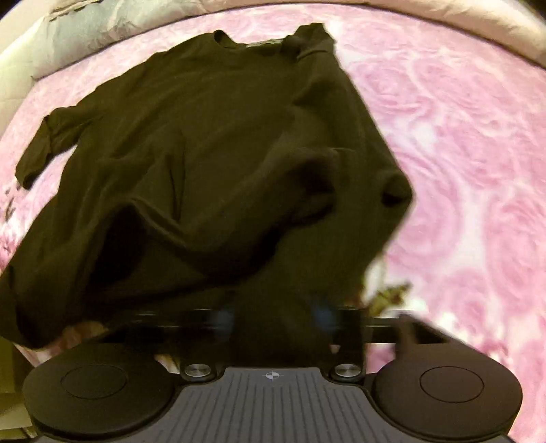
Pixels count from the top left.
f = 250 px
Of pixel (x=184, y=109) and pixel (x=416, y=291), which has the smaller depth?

Pixel (x=416, y=291)

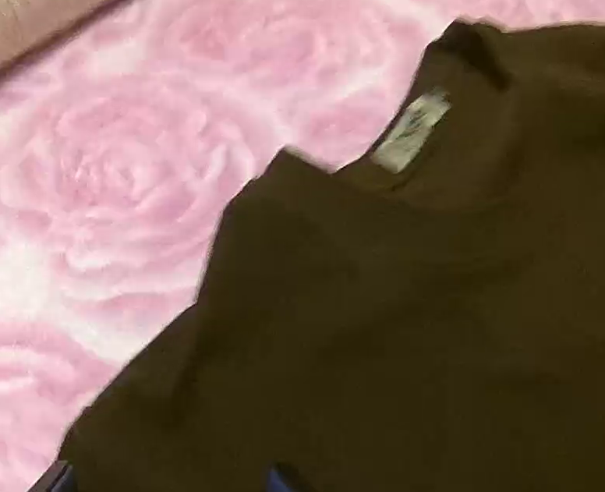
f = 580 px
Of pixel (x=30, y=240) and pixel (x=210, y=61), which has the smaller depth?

Pixel (x=30, y=240)

